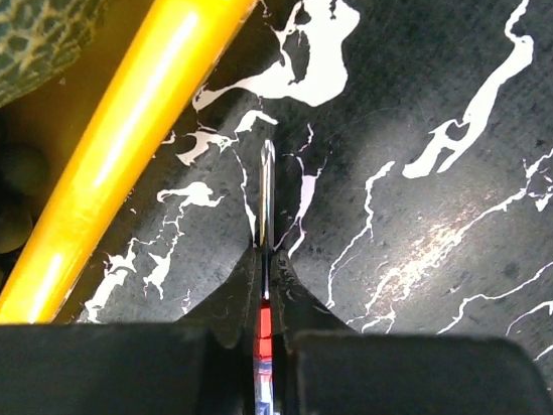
The vector from the yellow tray at (138, 114) to the marbled tabletop at (450, 114) has a length of 98 millimetres.
Of the yellow tray at (138, 114) and the small red-and-blue screwdriver at (267, 179), the lower depth value goes to the yellow tray.
The marbled tabletop at (450, 114) appears at a camera distance of 125 millimetres.
The z-distance from the camera to pixel (498, 150) is 129 millimetres.
Looking through the camera, pixel (261, 5) is about 113 millimetres away.
Of the two, pixel (501, 81) and pixel (65, 234), the farther is pixel (501, 81).
Of pixel (122, 96) and pixel (421, 212), the more distant from the viewpoint is pixel (421, 212).
The distance from the camera to pixel (552, 181) is 133 millimetres.
